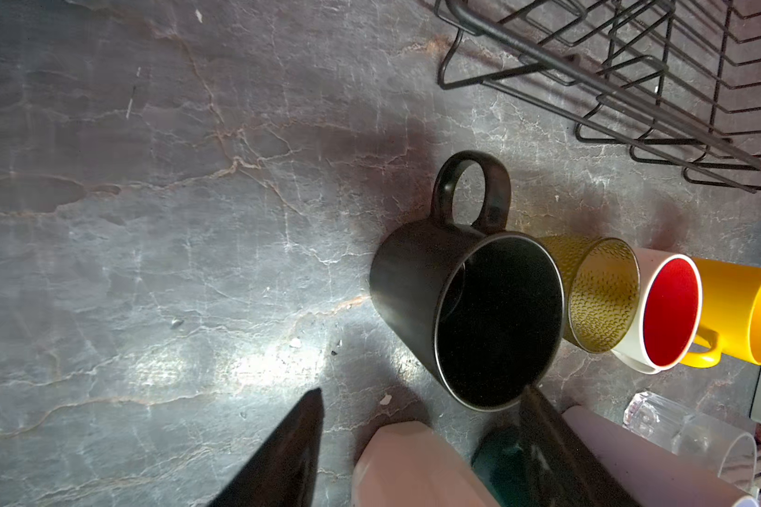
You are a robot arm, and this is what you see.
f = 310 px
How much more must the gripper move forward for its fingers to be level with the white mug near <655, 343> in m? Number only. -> 0.130
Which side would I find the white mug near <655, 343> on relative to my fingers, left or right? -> right
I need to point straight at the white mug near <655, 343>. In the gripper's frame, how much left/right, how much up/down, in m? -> right by 0.199, down by 0.112
